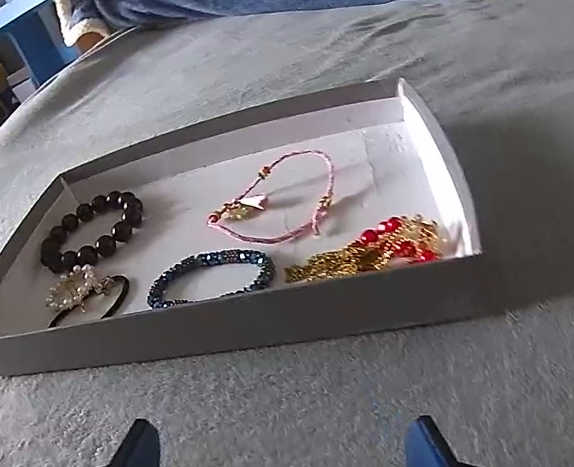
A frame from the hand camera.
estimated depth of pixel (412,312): 0.19 m
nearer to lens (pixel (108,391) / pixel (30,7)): pixel (108,391)
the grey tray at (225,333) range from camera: 0.20 m
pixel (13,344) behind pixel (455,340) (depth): 0.03 m
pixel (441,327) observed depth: 0.19 m
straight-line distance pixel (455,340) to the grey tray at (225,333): 0.10 m
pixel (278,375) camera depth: 0.19 m
